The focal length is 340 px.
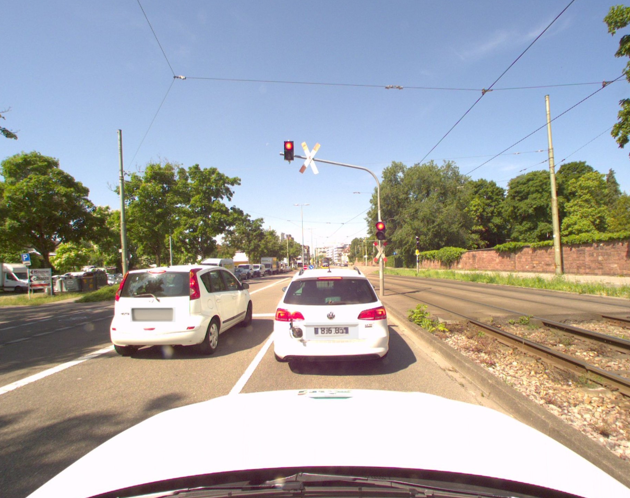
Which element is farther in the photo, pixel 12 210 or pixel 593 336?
pixel 12 210

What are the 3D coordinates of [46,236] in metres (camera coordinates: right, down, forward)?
(-19.46, -0.88, 24.81)

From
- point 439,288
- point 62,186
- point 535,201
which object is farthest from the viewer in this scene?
point 535,201

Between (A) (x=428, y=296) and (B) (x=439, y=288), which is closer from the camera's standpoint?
(A) (x=428, y=296)

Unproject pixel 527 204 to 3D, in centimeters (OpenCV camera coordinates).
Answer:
(4787, -981, 7506)

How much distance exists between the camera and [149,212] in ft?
78.1

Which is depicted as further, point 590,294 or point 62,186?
point 62,186

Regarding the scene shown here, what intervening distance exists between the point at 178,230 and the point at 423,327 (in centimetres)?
2805

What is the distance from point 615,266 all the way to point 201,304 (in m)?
20.3

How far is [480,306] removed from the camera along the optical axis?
9234 millimetres

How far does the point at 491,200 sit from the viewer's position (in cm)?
7657

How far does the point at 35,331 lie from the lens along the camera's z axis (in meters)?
9.44

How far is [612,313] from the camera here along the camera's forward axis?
7794 mm

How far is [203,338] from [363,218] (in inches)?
2339

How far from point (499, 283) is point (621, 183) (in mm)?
82032

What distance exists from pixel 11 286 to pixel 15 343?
119 feet

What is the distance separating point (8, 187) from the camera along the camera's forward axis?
21693 mm

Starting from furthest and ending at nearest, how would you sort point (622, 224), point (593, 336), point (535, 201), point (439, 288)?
point (535, 201) → point (622, 224) → point (439, 288) → point (593, 336)

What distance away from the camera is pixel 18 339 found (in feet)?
26.8

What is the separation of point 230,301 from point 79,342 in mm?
3334

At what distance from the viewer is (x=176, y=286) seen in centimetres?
585

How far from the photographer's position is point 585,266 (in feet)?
60.4

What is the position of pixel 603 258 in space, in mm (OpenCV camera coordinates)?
(15136, 480, 17295)
